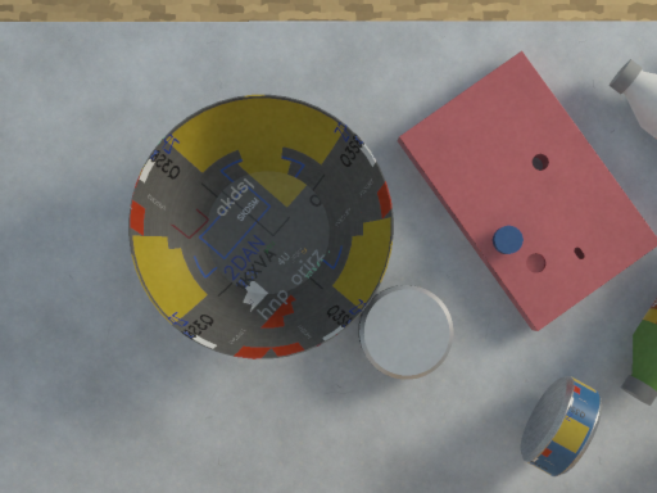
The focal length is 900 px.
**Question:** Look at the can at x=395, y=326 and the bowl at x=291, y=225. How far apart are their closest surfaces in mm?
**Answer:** Roughly 27 mm

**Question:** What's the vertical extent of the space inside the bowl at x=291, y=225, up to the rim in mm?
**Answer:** Roughly 84 mm

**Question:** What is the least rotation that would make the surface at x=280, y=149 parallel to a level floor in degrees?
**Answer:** Roughly 51°

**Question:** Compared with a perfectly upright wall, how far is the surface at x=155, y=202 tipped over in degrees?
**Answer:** Roughly 30°

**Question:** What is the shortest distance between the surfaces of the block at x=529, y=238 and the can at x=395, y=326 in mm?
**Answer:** Roughly 56 mm

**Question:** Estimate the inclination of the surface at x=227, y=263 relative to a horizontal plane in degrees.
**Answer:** Roughly 0°

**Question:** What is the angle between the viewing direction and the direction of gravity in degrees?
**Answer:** Roughly 3°

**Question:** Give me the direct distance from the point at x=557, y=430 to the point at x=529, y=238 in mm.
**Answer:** Roughly 176 mm

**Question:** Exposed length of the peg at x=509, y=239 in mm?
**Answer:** Roughly 12 mm

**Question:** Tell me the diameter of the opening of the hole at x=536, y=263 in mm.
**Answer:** Roughly 18 mm

